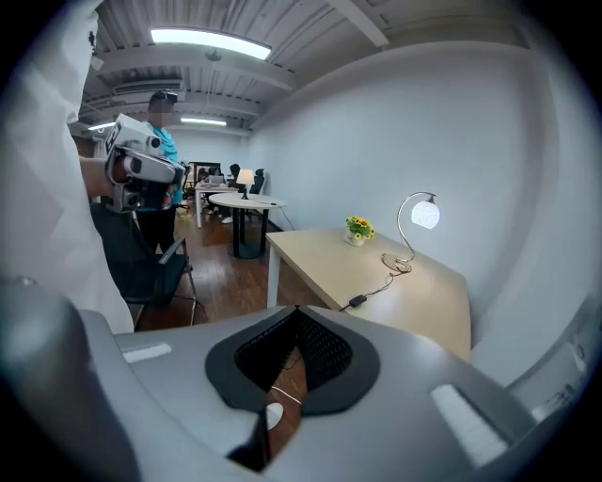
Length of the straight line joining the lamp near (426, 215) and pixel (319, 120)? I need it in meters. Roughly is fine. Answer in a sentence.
In the real scene, the lamp near (426, 215) and pixel (319, 120) are separated by 1.8 m, point to point.
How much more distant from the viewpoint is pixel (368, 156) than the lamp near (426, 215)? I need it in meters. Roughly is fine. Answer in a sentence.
Pixel (368, 156) sits deeper in the scene than the lamp near (426, 215), by 0.7 m.
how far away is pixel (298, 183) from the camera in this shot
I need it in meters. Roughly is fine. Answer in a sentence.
From where the picture was taken, pixel (298, 183) is about 2.1 m away.
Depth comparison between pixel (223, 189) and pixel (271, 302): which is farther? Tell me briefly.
For pixel (223, 189) versus pixel (271, 302), the deeper object is pixel (223, 189).
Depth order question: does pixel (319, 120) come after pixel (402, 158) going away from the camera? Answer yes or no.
Yes.
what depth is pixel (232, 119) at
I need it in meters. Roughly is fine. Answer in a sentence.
The estimated depth of pixel (232, 119) from the camera is 3.6 m.
